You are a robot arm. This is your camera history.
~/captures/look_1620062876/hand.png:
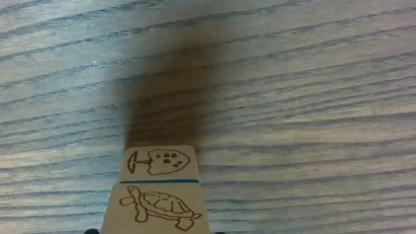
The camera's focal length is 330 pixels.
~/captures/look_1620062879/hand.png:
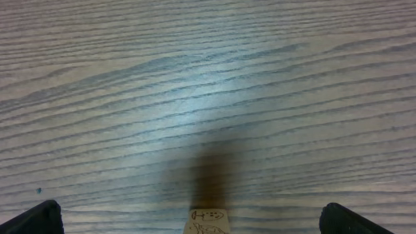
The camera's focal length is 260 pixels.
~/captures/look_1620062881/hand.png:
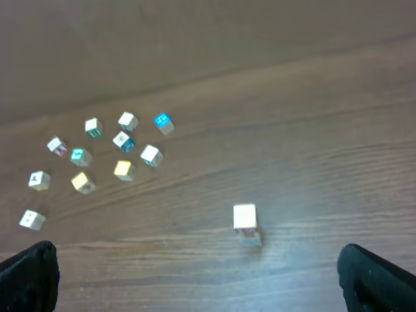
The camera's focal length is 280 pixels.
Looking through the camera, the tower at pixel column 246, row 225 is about 14.4 inches away.
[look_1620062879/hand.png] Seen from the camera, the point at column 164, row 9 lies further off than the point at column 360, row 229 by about 5.6 inches.
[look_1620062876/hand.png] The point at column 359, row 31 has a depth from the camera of 5.4 inches.
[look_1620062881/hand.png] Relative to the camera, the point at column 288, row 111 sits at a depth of 22.9 inches.
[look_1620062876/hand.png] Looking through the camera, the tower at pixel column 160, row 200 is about 4.0 inches away.
